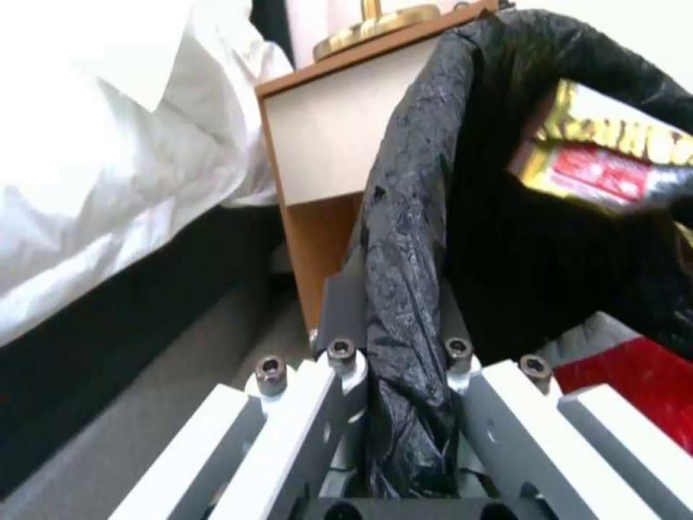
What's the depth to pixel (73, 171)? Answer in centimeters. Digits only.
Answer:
35.6
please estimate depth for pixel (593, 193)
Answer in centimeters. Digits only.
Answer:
13.7
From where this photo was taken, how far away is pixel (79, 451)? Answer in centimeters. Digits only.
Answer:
41.6
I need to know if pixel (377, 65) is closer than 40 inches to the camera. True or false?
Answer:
True
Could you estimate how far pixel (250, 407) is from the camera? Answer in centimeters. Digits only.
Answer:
8.3
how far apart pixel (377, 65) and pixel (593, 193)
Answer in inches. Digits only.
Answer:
16.9
